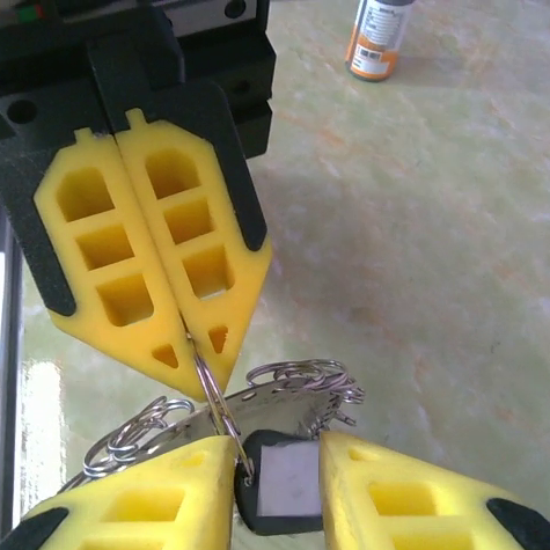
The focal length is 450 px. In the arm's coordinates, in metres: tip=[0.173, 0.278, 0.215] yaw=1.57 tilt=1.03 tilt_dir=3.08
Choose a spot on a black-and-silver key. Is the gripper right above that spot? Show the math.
Black-and-silver key: at (283, 481)
Going straight down, the gripper lands at: (276, 455)
Error right in the image ≈ 0.001 m
Error up in the image ≈ -0.005 m
Image right, in the arm's axes = (cos(yaw), sin(yaw)) = (cos(1.57), sin(1.57)) = (0.001, 1.000)
Image up, in the arm's axes = (-sin(yaw), cos(yaw)) = (-1.000, 0.001)
Move = error right * image right + error up * image up = 0.001 * (0.001, 1.000) + (-0.005) * (-1.000, 0.001) = (0.005, 0.001) m
Target = tip + move = (0.173, 0.278) + (0.005, 0.001) = (0.178, 0.279) m
Distance to move = sqrt(0.005^2 + 0.001^2) = 0.005 m
Lined up (within 0.02 m)? 0.005 < 0.02, so yes
